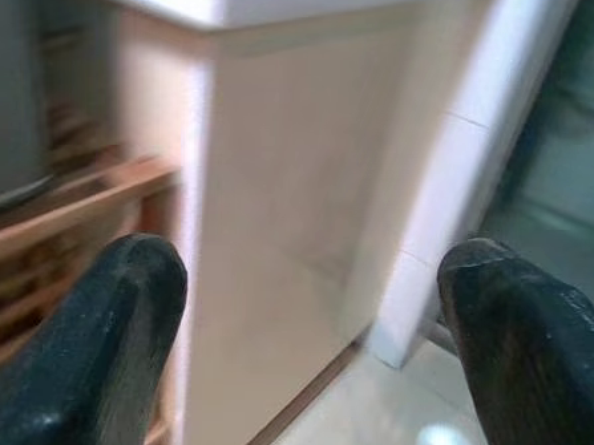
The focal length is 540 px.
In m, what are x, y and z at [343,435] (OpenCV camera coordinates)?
(0.079, 0.365, 0.945)

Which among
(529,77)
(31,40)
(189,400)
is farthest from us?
(529,77)

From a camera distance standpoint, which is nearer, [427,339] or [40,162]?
[40,162]

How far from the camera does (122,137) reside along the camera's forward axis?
44.5 cm

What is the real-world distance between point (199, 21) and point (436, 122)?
0.582 m

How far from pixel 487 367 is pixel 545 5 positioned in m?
0.851

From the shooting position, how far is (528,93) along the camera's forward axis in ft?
2.944

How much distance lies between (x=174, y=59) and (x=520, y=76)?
25.22 inches

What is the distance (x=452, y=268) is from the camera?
10.0 cm

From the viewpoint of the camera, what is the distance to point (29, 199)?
380 mm

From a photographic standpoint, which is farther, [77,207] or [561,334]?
[77,207]

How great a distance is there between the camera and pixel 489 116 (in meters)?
0.840

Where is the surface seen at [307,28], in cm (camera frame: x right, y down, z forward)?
(0.8, -16.0, 44.3)

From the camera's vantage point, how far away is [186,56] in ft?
1.217

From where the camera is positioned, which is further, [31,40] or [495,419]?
[31,40]

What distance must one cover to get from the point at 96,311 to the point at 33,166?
34.2cm

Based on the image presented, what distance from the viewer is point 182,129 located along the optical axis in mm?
404

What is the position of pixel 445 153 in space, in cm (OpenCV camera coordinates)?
(24.1, -11.3, 89.1)

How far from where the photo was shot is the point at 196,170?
41.8cm

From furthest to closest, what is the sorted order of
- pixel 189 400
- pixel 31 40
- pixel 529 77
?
pixel 529 77
pixel 189 400
pixel 31 40

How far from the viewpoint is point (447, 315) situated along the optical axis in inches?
4.01

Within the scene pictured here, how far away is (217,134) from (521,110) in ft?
2.235

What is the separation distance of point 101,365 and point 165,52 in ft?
1.158
